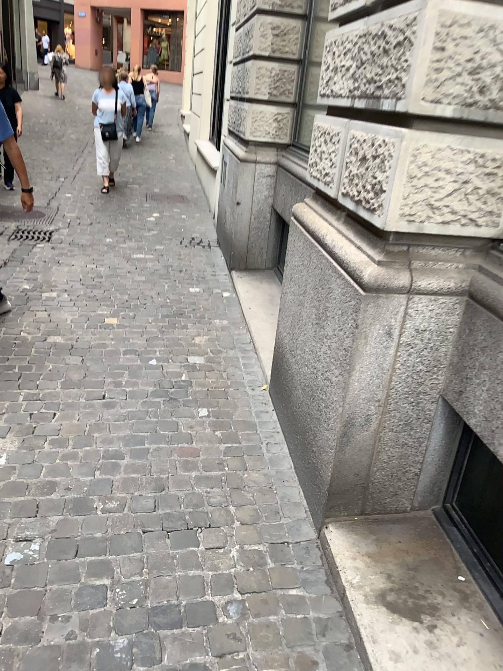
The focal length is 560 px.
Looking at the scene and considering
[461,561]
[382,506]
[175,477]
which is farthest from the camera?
[175,477]

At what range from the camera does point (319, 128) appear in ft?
7.46

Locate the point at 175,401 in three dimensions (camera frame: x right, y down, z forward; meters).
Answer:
(-0.37, 0.36, 2.74)

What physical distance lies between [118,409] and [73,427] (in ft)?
0.78

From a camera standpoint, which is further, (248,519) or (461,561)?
(248,519)

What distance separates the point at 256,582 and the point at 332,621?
256mm

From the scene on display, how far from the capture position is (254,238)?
4777 millimetres

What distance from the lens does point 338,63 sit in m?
2.07

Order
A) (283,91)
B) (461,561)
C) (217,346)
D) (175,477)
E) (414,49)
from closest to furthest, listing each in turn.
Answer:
(414,49) → (461,561) → (175,477) → (217,346) → (283,91)

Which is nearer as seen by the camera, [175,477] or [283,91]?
[175,477]

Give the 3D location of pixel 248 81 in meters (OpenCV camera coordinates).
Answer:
(-0.01, -2.00, 4.52)

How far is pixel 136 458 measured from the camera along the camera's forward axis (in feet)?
7.51

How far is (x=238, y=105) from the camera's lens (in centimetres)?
466

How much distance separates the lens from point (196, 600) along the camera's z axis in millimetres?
1657

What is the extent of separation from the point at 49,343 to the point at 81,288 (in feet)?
3.02

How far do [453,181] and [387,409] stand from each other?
72 centimetres

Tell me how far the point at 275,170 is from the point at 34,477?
3236 millimetres

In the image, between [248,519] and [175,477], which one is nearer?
[248,519]

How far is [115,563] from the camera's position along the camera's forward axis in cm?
176

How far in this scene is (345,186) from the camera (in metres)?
2.00

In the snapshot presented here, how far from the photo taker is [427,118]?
1516mm

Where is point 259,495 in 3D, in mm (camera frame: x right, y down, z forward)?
(34, 643, 2146)

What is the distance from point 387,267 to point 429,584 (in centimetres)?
95
